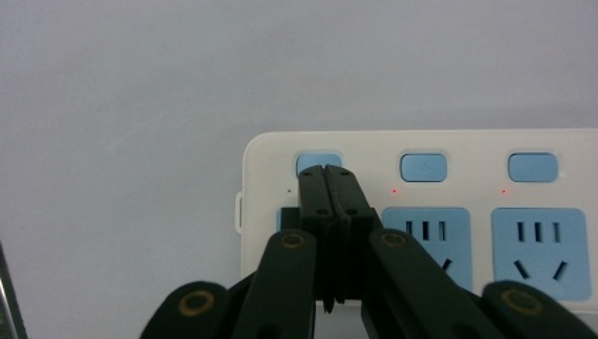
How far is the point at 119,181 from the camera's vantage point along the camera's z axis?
0.539ft

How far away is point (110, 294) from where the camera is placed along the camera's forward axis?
0.159 m

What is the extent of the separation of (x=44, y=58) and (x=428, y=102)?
0.704 ft

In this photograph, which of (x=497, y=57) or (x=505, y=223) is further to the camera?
(x=497, y=57)

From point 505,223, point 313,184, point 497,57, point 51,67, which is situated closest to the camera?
point 313,184

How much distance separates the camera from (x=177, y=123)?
164 mm

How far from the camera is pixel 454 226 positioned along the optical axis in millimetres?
119

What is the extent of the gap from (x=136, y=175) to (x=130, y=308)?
6.9cm

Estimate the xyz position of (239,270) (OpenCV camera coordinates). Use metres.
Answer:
(-0.030, 0.051, 0.155)

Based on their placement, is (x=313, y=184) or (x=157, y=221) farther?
(x=157, y=221)

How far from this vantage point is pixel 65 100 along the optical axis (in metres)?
0.171

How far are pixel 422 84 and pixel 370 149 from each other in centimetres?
5.7

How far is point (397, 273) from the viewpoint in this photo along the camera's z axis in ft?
0.199

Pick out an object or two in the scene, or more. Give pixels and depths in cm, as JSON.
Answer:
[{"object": "white power strip", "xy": [564, 144], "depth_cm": 11.9}]

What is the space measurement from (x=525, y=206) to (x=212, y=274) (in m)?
0.143

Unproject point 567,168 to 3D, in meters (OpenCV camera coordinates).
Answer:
(0.104, 0.000, 0.118)

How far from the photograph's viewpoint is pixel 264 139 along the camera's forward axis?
13.0 cm

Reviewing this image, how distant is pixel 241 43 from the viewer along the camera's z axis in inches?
6.50
